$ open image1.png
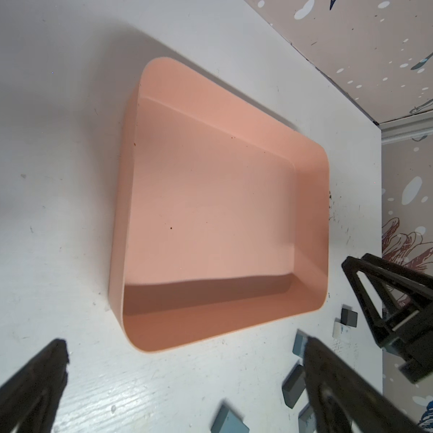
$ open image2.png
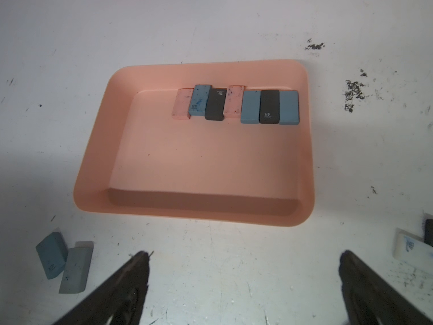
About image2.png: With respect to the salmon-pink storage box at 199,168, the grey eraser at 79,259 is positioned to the left in the frame.
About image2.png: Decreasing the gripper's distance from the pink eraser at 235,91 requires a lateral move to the left.
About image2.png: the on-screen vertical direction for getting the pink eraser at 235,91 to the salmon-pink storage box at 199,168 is down
